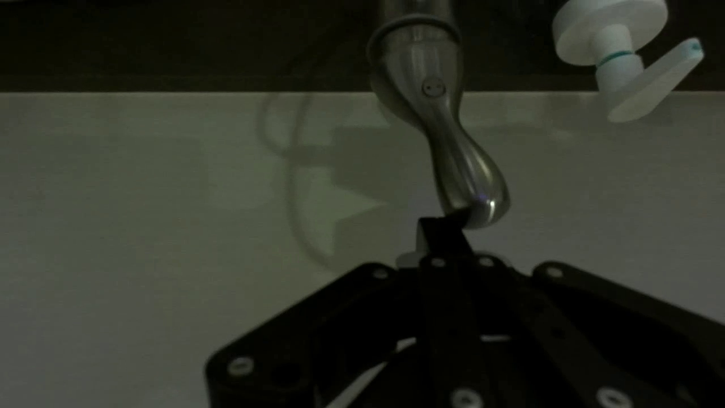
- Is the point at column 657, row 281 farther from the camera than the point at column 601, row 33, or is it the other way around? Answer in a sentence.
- The point at column 657, row 281 sits farther back.
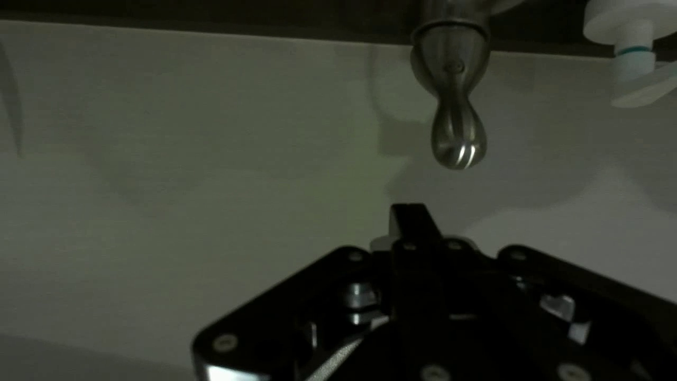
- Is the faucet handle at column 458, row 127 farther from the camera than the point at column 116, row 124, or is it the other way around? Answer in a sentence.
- The point at column 116, row 124 sits farther back.
